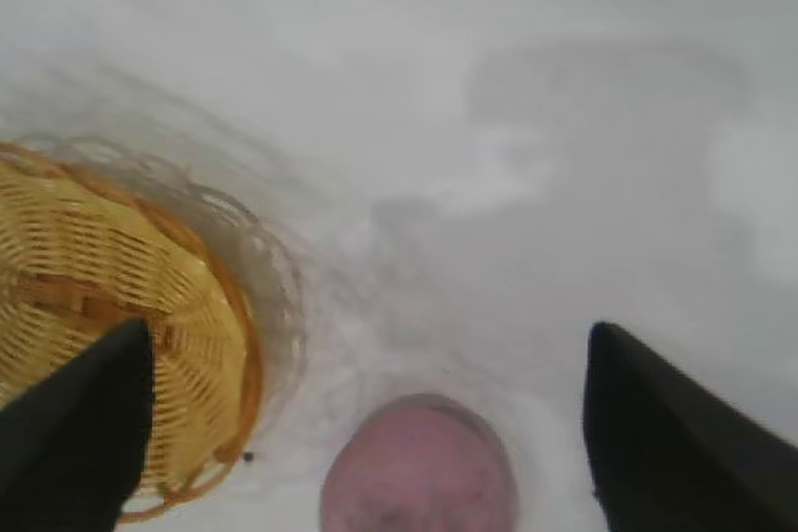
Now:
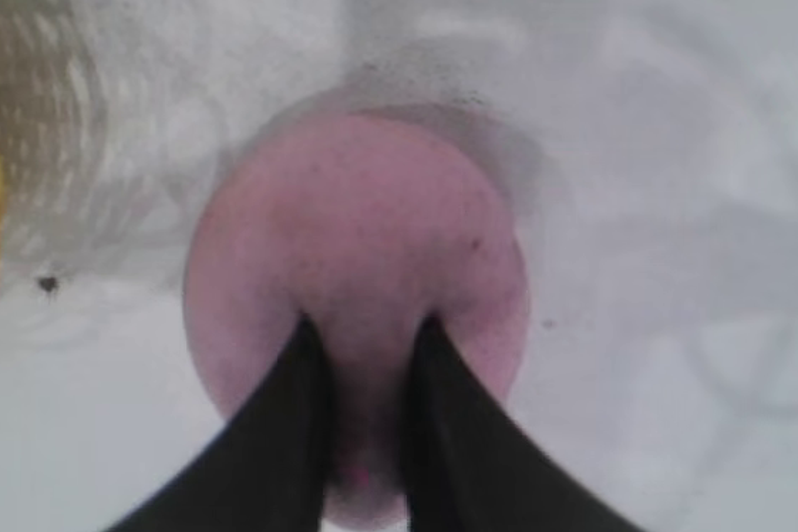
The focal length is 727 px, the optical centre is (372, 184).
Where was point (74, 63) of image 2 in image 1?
[296, 337]
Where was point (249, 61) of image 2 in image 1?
[384, 353]
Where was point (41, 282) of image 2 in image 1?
[244, 455]
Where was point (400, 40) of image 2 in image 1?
[464, 357]
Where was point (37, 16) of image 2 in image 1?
[286, 311]
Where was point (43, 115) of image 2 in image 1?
[274, 361]
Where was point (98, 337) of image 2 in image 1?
[267, 496]
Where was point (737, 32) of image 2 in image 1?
hidden
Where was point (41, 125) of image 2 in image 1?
[272, 366]
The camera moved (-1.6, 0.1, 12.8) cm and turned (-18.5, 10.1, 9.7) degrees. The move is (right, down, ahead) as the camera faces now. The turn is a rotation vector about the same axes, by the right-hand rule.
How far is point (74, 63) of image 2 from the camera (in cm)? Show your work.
Match in image 1: (296, 337)
Lens distortion: small
Without the rotation = (296, 337) rotated by (18.5, -10.1, -9.7) degrees = (172, 123)
Disparity in x = 172 − 74 = 98 px
Pixels from centre = 172 − 372 = -200 px
Depth = (focal length × move right − pixels from centre × move ahead) ÷ disparity = (727 × (-1.6) − (-200) × 12.8) ÷ 98 = (-1163.2 − (-2560)) ÷ 98 = 1396.8 ÷ 98 = 14.3 cm
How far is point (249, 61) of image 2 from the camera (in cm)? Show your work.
Match in image 1: (384, 353)
Lens distortion: small
Without the rotation = (384, 353) rotated by (18.5, -10.1, -9.7) degrees = (264, 123)
Disparity in y = 123 − 61 = 62 px
Pixels from centre = 123 − 184 = -61 px
Depth = (focal length × move down − pixels from centre × move ahead) ÷ disparity = (727 × 0.1 − (-61) × 12.8) ÷ 62 = (72.7 − (-780.8)) ÷ 62 = 853.5 ÷ 62 = 13.8 cm
